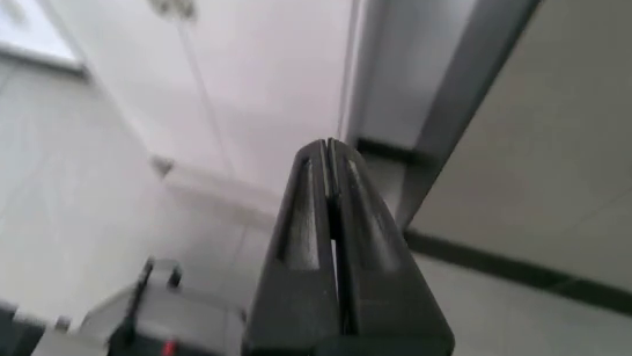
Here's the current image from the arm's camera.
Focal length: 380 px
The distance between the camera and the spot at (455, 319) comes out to 1036 mm.
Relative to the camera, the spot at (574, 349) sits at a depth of 1031 mm.
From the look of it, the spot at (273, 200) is 1137 mm from the camera.
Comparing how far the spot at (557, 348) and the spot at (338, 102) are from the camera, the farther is the spot at (557, 348).
